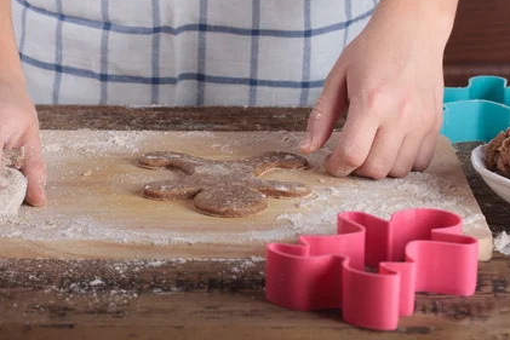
The pink cookie cutter at pixel 384,251 — how long is it? I need it in centimetres. A rough figure will do.
=> Approx. 10 cm
What's the depth of the gingerbread dough at pixel 224,182 in this frame? I need it in centimetres. A rough figure will do.
=> Approx. 81 cm
If you stretched a string from the wooden cutting board at pixel 177,226 straight to the gingerbread dough at pixel 224,182, how long would it be? I need it in centimetres. A rough figure will do.
=> Approx. 6 cm
